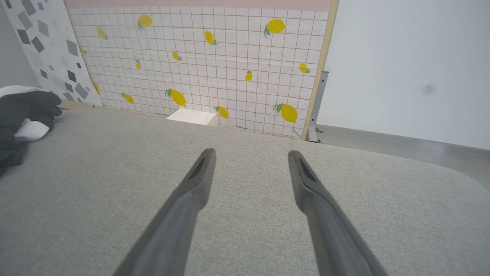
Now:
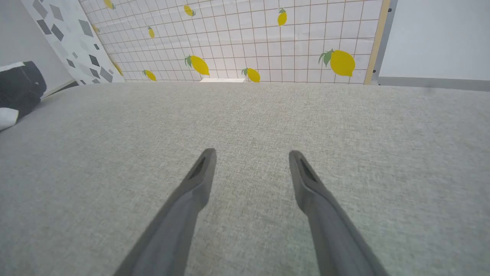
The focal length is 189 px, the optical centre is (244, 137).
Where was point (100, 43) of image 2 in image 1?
[84, 63]
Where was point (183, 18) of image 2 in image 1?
[170, 60]
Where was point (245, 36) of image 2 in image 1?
[220, 83]
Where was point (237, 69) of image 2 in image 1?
[211, 106]
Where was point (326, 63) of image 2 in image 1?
[278, 111]
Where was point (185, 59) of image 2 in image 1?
[166, 90]
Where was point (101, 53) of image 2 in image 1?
[82, 71]
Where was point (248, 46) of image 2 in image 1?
[221, 90]
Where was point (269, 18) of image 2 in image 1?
[239, 75]
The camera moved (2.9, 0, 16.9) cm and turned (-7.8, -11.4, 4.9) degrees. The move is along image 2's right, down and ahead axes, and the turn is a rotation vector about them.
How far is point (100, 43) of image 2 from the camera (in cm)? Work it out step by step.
In image 1: (84, 63)
Lens distortion: too large to triangulate
Depth ≈ 98.4 cm
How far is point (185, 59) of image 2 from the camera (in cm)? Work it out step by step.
In image 1: (166, 90)
Lens distortion: small
Corrected for the turn = (166, 90) rotated by (7.8, 11.4, -4.9) degrees = (200, 71)
Shift in x = 200 - 185 = 15 px
Pixels from centre = 200 - 244 = -44 px
Depth = (focal length × move right - pixels from centre × move ahead) / shift = (189 × 2.9 - (-44) × 16.9) / 15 = (548.1 - (-743.6)) / 15 = 1291.7 / 15 = 86.1 cm
